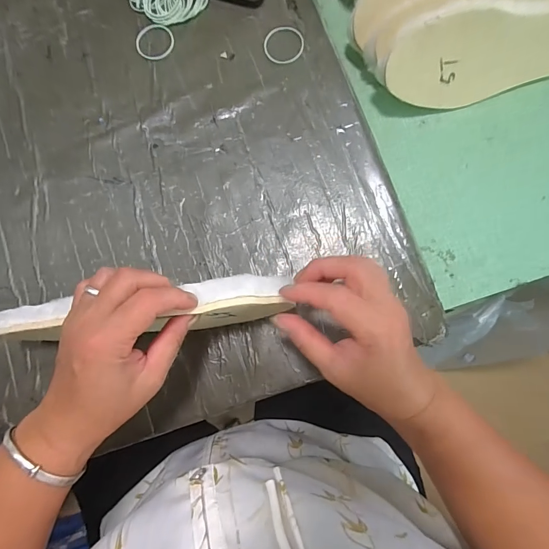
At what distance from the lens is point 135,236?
0.383 metres

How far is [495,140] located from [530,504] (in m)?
0.361

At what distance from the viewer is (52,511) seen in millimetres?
252

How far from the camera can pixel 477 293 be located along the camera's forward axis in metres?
0.397

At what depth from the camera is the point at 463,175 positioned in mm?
418

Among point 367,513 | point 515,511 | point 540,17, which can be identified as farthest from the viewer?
point 540,17

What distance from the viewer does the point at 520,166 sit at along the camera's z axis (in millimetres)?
417

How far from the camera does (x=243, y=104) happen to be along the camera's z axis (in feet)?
1.277

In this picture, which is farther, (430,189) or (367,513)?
(430,189)

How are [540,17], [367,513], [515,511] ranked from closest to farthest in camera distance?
[367,513] → [515,511] → [540,17]

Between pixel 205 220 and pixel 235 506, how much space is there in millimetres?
254

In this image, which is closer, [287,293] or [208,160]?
[287,293]

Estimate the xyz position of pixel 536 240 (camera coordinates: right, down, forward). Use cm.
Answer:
(28.7, -3.8, 40.6)

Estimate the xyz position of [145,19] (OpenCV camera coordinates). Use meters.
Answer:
(-0.142, -0.281, 0.407)

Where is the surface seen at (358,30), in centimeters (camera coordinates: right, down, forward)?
(9.0, -26.0, 39.5)

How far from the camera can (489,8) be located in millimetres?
358

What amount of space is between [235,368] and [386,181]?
23.6 cm

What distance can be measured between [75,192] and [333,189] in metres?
0.271

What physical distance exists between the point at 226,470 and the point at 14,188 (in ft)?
1.194

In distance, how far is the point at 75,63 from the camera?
41.0cm

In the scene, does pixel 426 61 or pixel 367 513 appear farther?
pixel 426 61

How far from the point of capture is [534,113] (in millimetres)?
424

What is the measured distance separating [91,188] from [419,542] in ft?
1.353
